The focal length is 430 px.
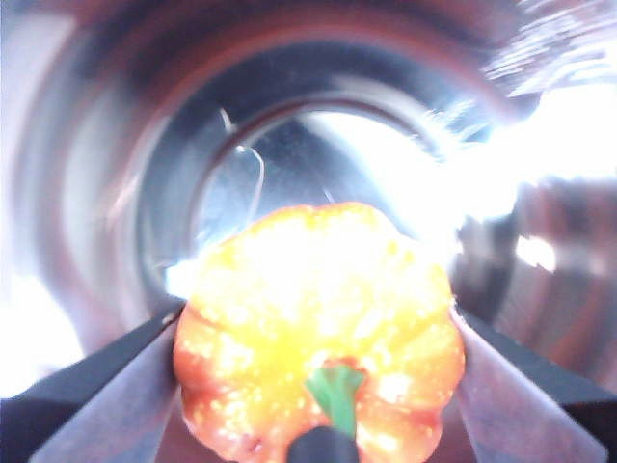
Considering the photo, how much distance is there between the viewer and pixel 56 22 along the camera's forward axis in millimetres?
121

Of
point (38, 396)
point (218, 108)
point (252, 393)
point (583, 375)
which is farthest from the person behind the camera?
point (218, 108)

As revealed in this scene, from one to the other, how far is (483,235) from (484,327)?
0.333 ft

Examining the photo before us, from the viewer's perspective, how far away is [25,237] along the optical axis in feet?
0.456

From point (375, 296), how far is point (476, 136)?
0.397 feet

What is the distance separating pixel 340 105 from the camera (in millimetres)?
209

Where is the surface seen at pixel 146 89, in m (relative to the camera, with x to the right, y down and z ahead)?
(-0.063, -0.053, 0.163)

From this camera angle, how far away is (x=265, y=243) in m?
0.106

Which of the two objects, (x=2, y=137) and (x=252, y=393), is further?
(x=2, y=137)

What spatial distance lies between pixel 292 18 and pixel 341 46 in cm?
2.5

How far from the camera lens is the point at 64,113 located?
0.141m

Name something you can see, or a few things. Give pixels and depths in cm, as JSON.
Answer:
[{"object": "steamer", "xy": [290, 163], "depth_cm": 21.2}, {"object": "pumpkin", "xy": [318, 328], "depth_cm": 10.1}]

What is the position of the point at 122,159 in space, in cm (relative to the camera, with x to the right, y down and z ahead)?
(-7.5, -2.7, 16.9)

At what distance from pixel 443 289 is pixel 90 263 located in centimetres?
12.7

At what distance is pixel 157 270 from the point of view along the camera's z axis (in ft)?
0.603

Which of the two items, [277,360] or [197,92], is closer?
[277,360]

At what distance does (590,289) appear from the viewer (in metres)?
0.167

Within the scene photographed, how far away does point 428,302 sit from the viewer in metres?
0.108
